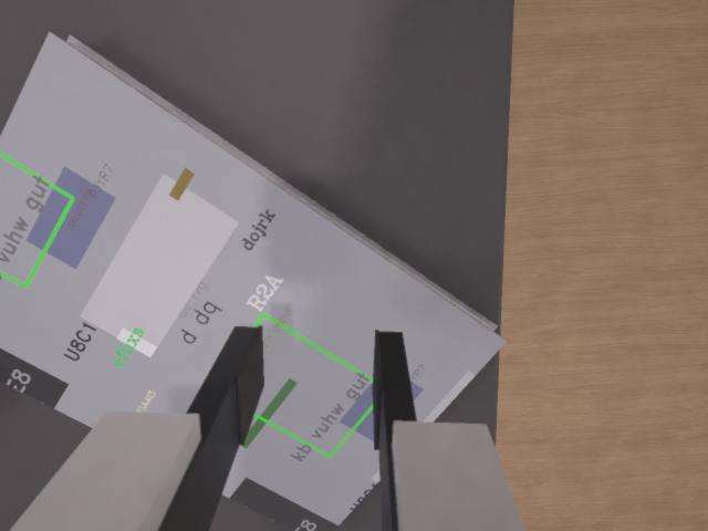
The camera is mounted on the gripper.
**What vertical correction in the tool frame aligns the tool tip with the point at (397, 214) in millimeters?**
26 up

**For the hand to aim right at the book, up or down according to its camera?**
up

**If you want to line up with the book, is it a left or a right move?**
left

